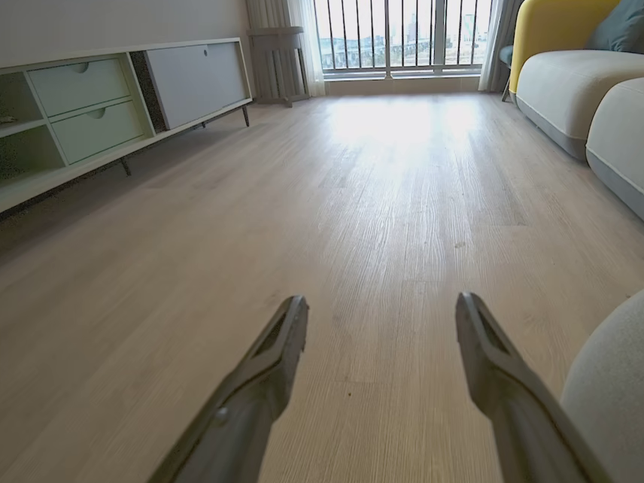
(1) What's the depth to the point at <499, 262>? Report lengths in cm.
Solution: 86.9 centimetres
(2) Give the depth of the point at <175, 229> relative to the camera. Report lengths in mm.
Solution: 1264 millimetres
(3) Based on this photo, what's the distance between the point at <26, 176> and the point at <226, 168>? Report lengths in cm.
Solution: 71.0 centimetres
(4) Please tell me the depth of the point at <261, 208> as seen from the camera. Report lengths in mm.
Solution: 1341 millimetres
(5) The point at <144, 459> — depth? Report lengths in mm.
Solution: 579 millimetres
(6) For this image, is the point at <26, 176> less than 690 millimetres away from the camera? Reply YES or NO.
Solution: NO
